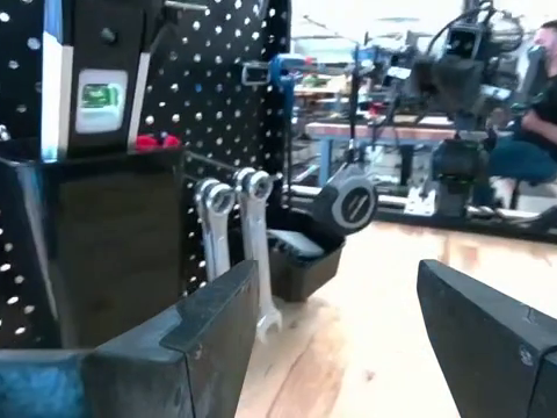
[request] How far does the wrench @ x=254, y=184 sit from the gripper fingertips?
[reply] 17.7 centimetres.
